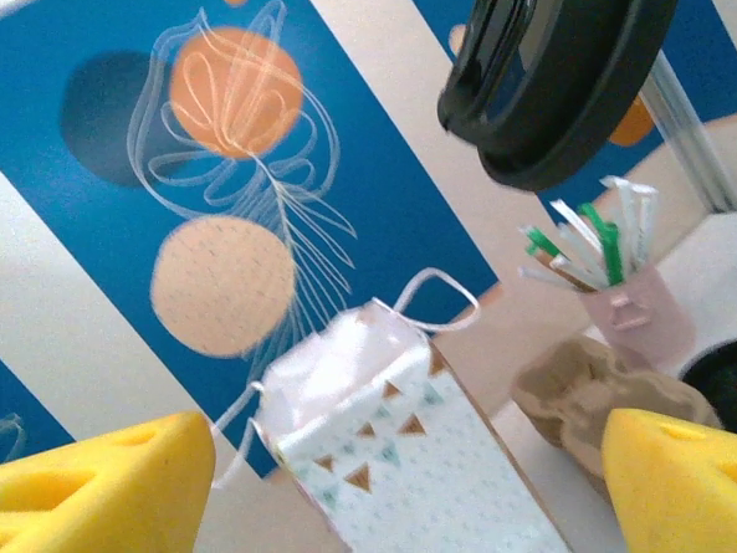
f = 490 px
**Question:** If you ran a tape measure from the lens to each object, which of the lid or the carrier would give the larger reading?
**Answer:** the carrier

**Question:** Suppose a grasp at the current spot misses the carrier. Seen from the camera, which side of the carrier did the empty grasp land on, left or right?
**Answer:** left

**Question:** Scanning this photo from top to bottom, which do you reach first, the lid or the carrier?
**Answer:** the lid

